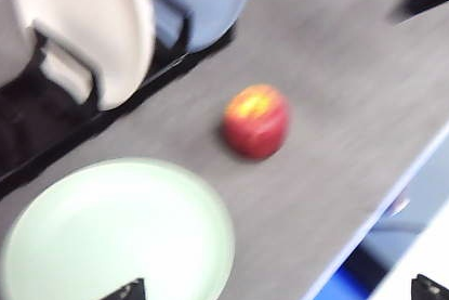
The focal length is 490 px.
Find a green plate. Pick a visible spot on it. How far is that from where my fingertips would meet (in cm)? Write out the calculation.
Where the fingertips would meet: at (279, 292), depth ≈ 13.3 cm
Green plate: at (123, 220), depth ≈ 49.4 cm
Ahead = object depth − fingertip depth = 49.4 − 13.3 = 36.1 cm
Right of the fingertips ≈ -15.7 cm
Down from the fingertips ≈ 0.0 cm
Straight-line distance = √(ahead² + right² + down²) = √(36.1² + (-15.7)² + 0.0²) = 39.4 cm
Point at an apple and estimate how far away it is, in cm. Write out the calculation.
Pixel: (255, 116)
Edges: (256, 85), (256, 158)
Size in the image = 158 − 85 = 73 px
Physical size ≈ 8.0 cm
Depth = focal length × physical size ÷ size in the image = 490 × 8.0 ÷ 73 = 53.7 cm
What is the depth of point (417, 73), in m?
0.680
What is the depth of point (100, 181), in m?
0.501
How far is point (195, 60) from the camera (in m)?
0.628
